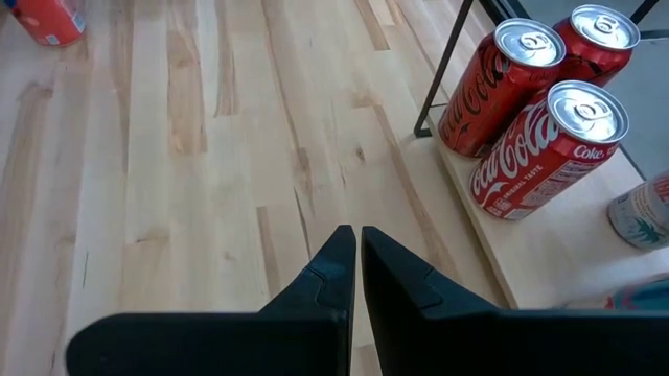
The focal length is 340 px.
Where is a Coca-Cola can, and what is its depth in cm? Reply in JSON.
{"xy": [562, 136], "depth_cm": 22.1}
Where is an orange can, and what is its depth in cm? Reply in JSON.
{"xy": [49, 19], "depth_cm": 41.5}
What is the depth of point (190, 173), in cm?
37.4
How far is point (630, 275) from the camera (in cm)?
30.1
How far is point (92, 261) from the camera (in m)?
0.322
